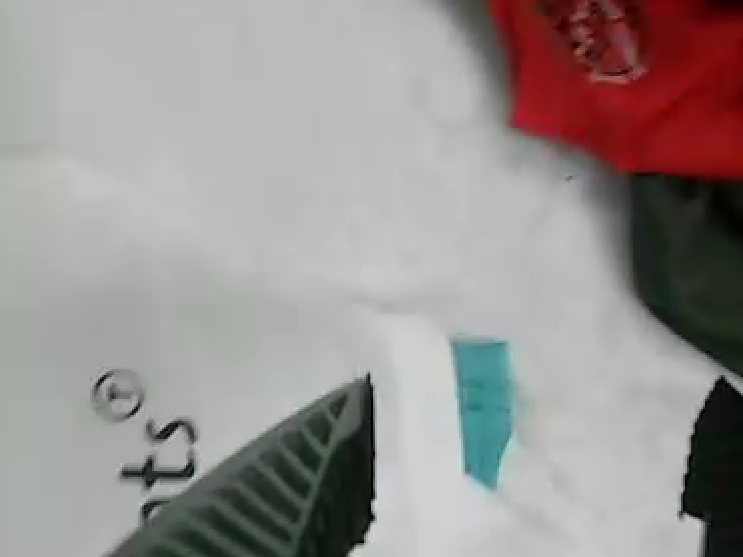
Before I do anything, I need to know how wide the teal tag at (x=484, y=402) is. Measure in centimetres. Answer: 1.5 centimetres.
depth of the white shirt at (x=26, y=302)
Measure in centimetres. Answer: 27.2 centimetres.
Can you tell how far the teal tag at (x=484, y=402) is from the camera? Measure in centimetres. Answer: 23.8 centimetres.
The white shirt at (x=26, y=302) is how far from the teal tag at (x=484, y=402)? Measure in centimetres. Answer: 14.2 centimetres.
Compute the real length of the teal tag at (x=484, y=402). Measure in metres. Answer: 0.040 metres.
